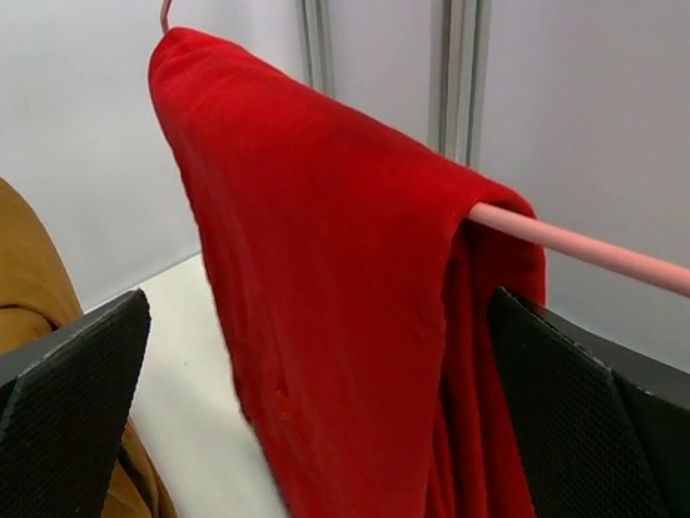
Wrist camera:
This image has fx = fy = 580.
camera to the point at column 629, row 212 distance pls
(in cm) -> Roughly 56.9 cm
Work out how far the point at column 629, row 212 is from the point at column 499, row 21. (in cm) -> Roughly 22.5 cm
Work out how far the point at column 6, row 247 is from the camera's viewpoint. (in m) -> Roughly 0.330 m
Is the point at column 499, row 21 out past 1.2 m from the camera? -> No
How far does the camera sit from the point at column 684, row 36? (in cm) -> Roughly 45.3 cm
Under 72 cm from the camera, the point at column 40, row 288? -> Yes
